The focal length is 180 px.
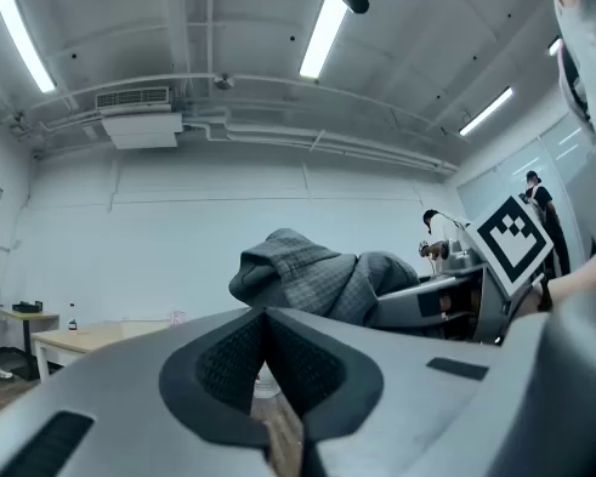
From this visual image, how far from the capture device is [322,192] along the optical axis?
2654 mm

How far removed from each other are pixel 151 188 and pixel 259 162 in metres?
1.530

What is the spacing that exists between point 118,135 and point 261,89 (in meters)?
2.047

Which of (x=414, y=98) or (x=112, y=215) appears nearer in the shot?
(x=112, y=215)

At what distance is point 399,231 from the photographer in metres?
3.035

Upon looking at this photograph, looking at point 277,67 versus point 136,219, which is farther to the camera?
point 277,67

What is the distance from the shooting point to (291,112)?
2.238m

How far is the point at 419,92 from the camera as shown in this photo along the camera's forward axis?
8.322 ft

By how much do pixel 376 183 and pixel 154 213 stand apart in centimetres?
346.4

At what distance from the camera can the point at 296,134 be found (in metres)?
2.045

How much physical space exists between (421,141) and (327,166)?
2.511 metres

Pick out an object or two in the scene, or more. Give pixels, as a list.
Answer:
- cloth [322,279]

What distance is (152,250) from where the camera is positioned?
5.475ft

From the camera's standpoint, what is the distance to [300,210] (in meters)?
2.446

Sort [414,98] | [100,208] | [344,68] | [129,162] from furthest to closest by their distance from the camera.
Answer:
1. [414,98]
2. [344,68]
3. [129,162]
4. [100,208]

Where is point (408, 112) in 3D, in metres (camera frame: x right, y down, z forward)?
(1.738, -1.817, 2.245)

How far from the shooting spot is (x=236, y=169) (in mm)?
2281

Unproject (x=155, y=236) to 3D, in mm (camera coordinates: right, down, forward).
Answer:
(-1606, 6, 1714)
